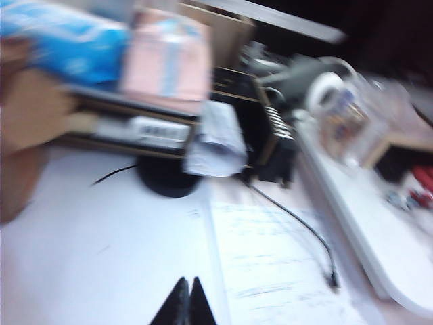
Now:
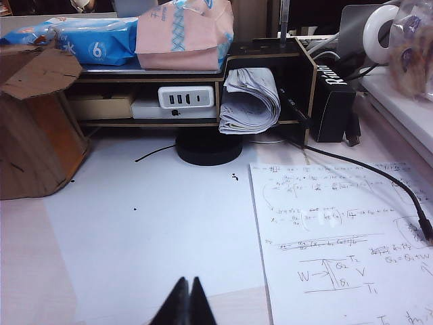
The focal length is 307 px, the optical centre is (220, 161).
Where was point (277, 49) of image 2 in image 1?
[240, 89]
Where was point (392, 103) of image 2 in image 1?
[320, 161]
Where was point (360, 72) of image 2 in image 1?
[295, 114]
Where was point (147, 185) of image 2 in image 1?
[114, 217]
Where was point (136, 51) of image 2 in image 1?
[124, 86]
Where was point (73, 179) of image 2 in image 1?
[30, 201]
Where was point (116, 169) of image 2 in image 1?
[77, 192]
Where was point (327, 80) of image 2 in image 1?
[278, 132]
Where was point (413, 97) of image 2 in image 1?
[335, 158]
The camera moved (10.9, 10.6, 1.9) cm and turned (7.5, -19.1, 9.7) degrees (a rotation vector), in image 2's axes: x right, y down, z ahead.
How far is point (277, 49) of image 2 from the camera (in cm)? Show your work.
Match in image 1: (240, 89)
Lens distortion: small
Corrected for the turn = (240, 89) rotated by (-7.5, 19.1, -9.7) degrees = (337, 115)
Disparity in y = 115 - 49 = 66 px
Pixels from centre = 115 - 161 = -46 px
Depth = (focal length * move down - pixels from centre * move ahead) / disparity = (307 * 10.6 - (-46) * 1.9) / 66 = (3254.2 - (-87.4)) / 66 = 3341.6 / 66 = 50.6 cm
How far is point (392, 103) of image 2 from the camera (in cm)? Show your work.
Match in image 1: (320, 161)
Lens distortion: small
Corrected for the turn = (320, 161) rotated by (-7.5, 19.1, -9.7) degrees = (455, 175)
Disparity in y = 175 - 103 = 72 px
Pixels from centre = 175 - 161 = 14 px
Depth = (focal length * move down - pixels from centre * move ahead) / disparity = (307 * 10.6 - 14 * 1.9) / 72 = (3254.2 - 26.6) / 72 = 3227.6 / 72 = 44.8 cm
